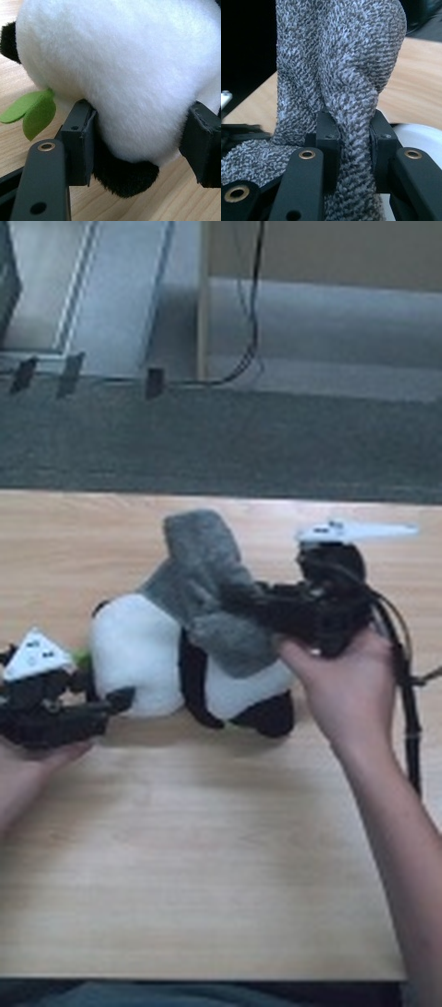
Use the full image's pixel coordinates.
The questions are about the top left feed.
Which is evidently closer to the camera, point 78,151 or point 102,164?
point 78,151

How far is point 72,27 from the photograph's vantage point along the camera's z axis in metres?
0.091

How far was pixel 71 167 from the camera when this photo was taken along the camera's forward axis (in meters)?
0.076

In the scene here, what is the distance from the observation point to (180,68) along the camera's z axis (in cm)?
9.2

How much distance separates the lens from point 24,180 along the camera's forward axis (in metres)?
0.056

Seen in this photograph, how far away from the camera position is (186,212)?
136mm

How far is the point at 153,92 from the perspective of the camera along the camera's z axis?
0.300 feet

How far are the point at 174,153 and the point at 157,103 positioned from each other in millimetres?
29

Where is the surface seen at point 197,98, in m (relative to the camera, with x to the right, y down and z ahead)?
(0.044, -0.006, 0.099)

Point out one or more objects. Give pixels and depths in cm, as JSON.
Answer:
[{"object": "green felt leaf", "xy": [29, 110], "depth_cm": 10.1}]

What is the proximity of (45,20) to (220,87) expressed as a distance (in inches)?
3.94

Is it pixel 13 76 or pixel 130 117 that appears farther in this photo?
pixel 13 76

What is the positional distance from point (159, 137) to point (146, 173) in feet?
0.067

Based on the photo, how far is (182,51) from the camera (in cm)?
9.2

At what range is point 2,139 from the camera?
14.8 cm

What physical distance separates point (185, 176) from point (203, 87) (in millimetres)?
83

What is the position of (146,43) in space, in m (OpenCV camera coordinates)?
(0.016, -0.030, 0.089)
